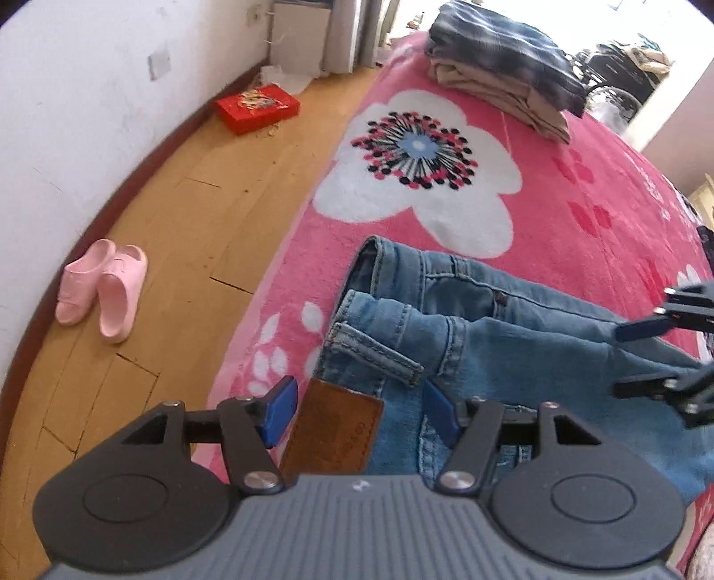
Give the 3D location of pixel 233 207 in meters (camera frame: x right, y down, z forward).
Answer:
(-0.342, -0.274, 0.847)

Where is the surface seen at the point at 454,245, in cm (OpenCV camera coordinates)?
(8.1, -5.1, 26.6)

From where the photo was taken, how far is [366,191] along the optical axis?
0.28 metres

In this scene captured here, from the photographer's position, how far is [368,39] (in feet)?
3.82

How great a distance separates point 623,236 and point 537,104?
0.23m

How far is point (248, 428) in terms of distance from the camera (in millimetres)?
83

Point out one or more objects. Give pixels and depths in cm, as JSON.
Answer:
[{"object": "jeans", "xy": [482, 321], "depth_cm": 20.0}, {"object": "wooden floor", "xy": [178, 214], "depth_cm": 80.8}, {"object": "pink blanket", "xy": [580, 188], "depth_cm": 37.0}]

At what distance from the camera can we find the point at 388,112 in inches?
13.83

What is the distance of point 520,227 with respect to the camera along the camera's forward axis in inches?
11.54

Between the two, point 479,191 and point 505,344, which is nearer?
point 505,344

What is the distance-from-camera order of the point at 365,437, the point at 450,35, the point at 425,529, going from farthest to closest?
1. the point at 450,35
2. the point at 365,437
3. the point at 425,529

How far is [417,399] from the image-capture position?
172 millimetres

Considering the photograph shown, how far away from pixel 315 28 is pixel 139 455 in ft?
4.92

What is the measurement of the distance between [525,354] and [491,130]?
0.32m

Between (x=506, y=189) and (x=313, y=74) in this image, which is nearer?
(x=506, y=189)

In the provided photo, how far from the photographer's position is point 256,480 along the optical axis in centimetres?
6.2

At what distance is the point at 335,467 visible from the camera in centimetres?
14.1

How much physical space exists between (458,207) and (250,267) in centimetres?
60.6
